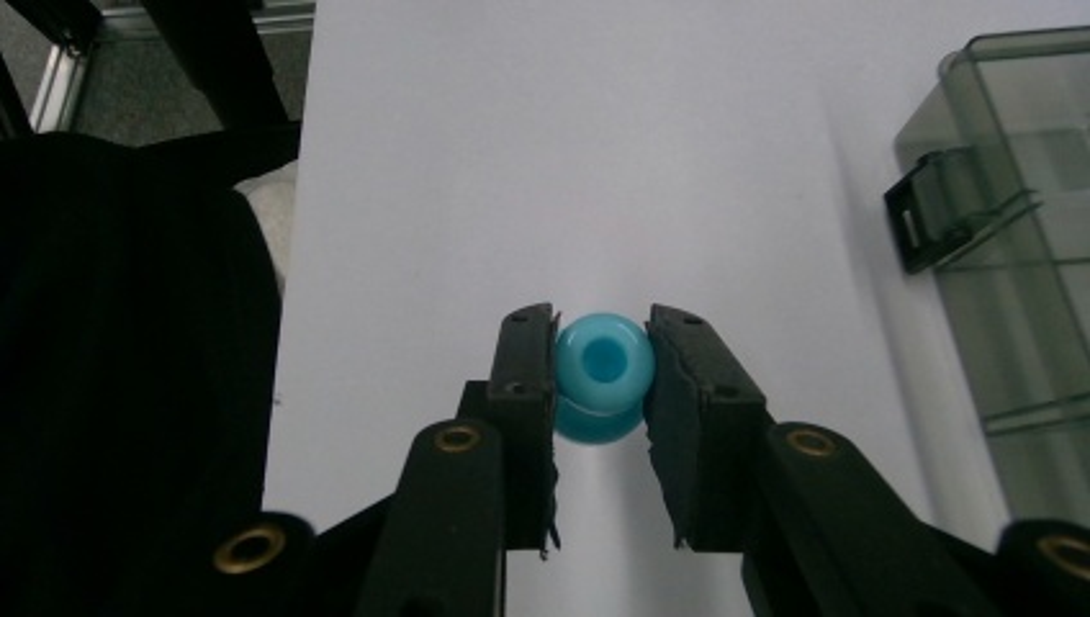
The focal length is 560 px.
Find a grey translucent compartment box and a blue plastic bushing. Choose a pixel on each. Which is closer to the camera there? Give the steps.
Grey translucent compartment box: pixel (988, 199), depth ≈ 13.8 cm
Blue plastic bushing: pixel (602, 345), depth ≈ 8.9 cm
Comparison: 8.9 < 13.8
Closer: blue plastic bushing
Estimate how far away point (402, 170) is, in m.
0.198
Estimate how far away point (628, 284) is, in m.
0.177
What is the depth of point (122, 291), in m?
0.246
